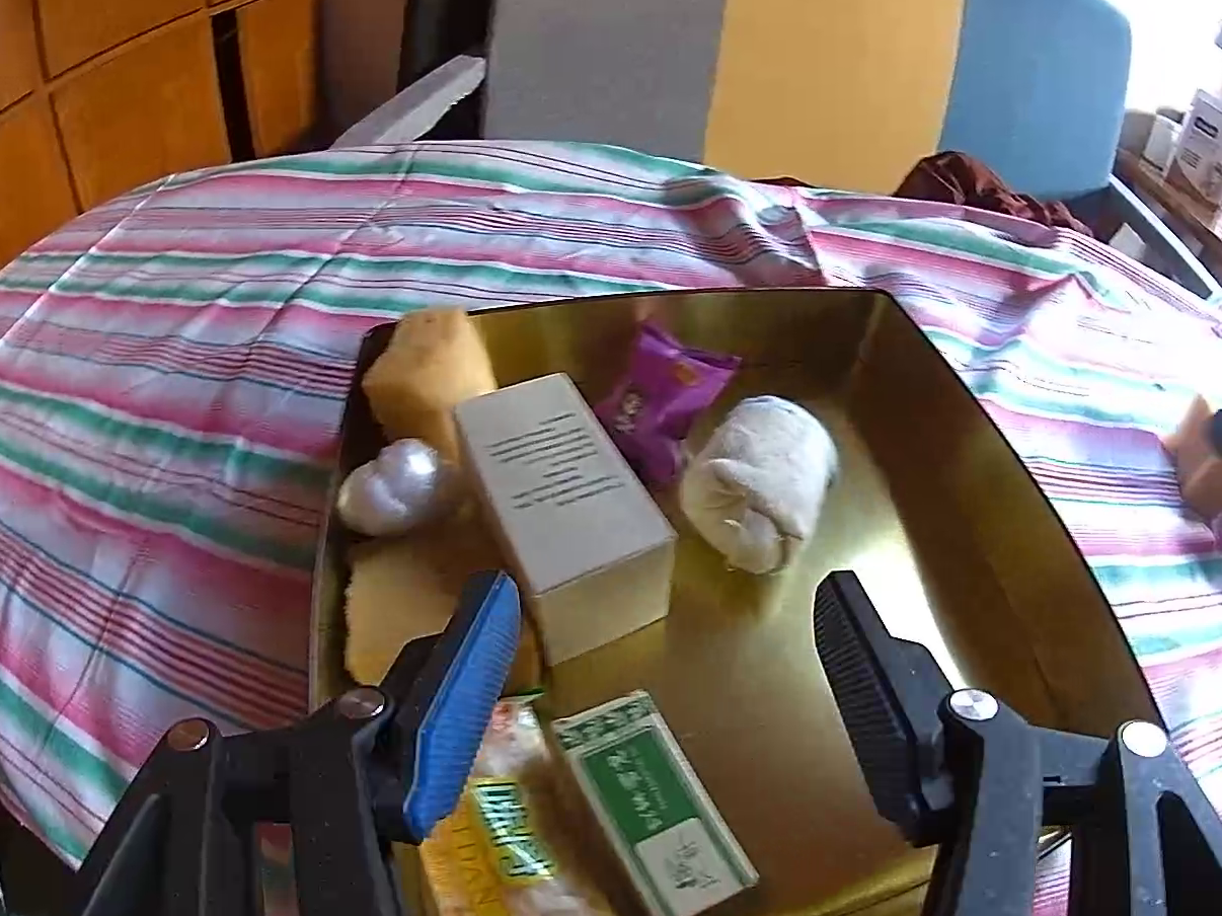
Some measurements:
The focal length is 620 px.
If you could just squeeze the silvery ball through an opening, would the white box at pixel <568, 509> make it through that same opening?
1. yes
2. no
2. no
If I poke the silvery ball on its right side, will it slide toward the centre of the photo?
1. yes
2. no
2. no
